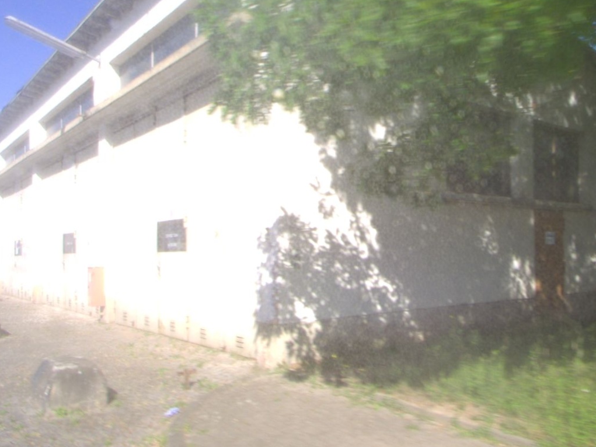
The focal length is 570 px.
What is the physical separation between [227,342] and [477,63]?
587 centimetres

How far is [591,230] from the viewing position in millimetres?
10403

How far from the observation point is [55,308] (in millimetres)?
14830

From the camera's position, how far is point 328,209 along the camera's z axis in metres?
6.82

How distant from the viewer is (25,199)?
60.4 ft

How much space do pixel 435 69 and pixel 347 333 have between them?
4.77 m

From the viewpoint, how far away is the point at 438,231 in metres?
7.86

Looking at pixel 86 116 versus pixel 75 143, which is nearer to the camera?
pixel 86 116

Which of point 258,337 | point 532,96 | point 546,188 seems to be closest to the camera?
point 532,96

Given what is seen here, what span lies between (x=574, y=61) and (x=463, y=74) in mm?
492

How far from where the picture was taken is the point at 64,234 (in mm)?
14633

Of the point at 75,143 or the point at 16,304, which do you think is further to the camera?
the point at 16,304

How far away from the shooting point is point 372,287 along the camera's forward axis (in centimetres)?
716

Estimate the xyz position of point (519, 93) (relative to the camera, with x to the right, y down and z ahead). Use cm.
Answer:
(114, -64, 286)

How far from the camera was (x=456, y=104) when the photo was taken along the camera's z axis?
4.23m

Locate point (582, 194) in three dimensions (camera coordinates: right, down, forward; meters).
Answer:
(5.40, -0.54, 10.47)

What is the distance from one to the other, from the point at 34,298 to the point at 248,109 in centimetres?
1526

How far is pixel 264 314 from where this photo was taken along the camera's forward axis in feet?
21.6

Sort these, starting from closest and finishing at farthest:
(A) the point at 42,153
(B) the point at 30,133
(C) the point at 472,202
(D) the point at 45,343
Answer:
1. (C) the point at 472,202
2. (D) the point at 45,343
3. (A) the point at 42,153
4. (B) the point at 30,133

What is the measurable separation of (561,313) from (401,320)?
156 inches

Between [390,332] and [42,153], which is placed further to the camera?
[42,153]

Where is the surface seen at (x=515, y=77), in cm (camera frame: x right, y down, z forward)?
(111, -71, 285)

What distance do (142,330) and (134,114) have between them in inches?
145
